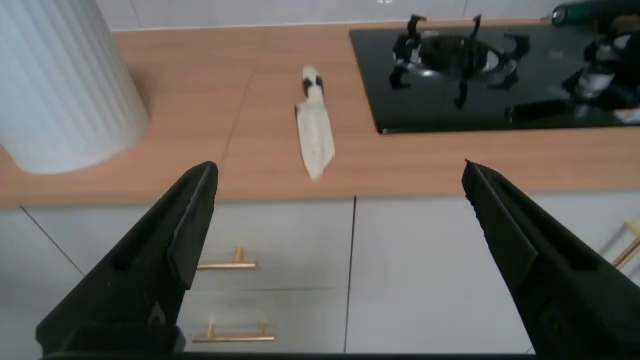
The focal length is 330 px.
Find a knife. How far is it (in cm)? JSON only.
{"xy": [312, 119], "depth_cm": 43.1}
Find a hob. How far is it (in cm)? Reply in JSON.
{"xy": [470, 60], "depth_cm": 55.9}
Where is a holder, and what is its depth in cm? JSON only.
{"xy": [60, 90], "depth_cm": 32.7}
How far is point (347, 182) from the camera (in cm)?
36.0
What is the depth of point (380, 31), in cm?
71.7
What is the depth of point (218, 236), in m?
0.414
